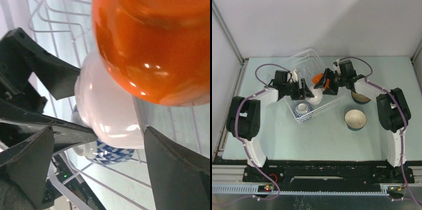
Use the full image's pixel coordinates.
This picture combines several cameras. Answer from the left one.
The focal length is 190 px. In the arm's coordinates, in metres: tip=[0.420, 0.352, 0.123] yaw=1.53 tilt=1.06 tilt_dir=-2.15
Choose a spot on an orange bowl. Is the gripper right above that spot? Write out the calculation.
Orange bowl: pixel (186, 49)
Spot straight below the gripper: (111, 124)
Gap right in the picture ~ 0.050 m
Gap up in the picture ~ 0.064 m
Picture right, in the arm's axes = (cos(yaw), sin(yaw)) = (cos(1.53), sin(1.53)) = (0.041, 0.999)
Picture up, in the arm's axes = (-sin(yaw), cos(yaw)) = (-0.999, 0.041)
Move = gap right * picture right + gap up * picture up = 0.050 * (0.041, 0.999) + 0.064 * (-0.999, 0.041) = (-0.062, 0.053) m
New position = tip + move = (0.420, 0.352) + (-0.062, 0.053) = (0.358, 0.405) m
Length of the move = sqrt((-0.062)**2 + 0.053**2) = 0.082 m
Lined up (within 0.02 m)? 0.082 >= 0.02, so no
